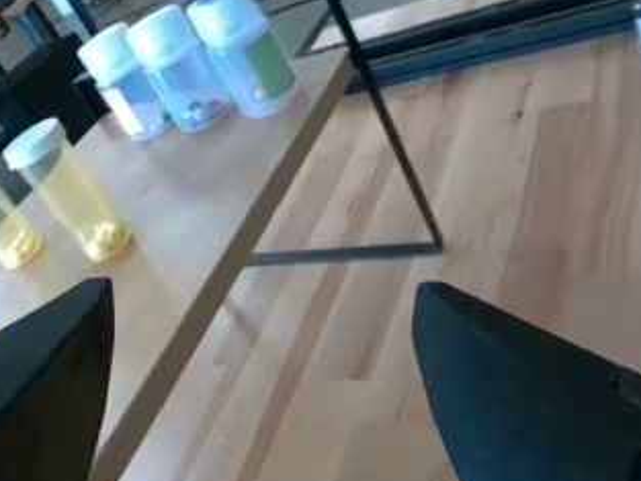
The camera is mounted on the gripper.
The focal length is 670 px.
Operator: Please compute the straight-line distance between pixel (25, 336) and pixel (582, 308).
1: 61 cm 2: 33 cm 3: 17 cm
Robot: 2
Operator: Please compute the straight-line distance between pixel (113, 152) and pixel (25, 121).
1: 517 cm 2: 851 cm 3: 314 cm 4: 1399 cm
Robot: 3
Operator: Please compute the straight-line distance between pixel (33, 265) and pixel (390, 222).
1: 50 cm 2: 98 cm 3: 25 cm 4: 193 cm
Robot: 3
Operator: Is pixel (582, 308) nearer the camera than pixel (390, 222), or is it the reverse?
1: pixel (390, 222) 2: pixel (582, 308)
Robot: 2
